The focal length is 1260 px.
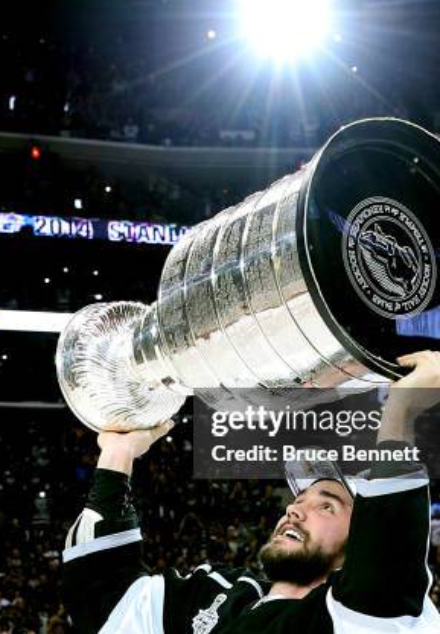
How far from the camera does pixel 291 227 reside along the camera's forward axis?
6.45 ft

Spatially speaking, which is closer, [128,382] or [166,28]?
[128,382]

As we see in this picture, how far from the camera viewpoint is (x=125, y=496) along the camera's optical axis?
290 cm

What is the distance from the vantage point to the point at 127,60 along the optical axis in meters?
24.6

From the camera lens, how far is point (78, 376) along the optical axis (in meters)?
2.76

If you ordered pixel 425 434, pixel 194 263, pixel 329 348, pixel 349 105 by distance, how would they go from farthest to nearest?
1. pixel 349 105
2. pixel 425 434
3. pixel 194 263
4. pixel 329 348

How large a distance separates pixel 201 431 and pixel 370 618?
56.3 ft

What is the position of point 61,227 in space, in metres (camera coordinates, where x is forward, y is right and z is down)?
(20.70, -2.60, -1.48)

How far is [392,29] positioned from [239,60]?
10.4ft

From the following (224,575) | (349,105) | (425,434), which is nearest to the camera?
(224,575)

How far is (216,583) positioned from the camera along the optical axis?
2761 mm

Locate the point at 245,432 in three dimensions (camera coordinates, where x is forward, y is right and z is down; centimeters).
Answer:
(1377, 28, 126)

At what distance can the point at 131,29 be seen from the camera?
2537 centimetres

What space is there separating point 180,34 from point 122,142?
3951 millimetres

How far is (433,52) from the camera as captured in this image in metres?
25.6

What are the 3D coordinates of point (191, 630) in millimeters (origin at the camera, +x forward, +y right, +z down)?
(2698, -61, 667)

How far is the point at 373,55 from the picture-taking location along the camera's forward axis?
25.1m

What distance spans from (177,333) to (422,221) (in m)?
0.54

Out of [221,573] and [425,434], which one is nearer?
[221,573]

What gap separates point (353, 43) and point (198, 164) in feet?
14.4

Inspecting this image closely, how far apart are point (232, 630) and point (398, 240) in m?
0.92

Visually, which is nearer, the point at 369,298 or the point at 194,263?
the point at 369,298

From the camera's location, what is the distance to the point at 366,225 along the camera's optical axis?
6.76 ft
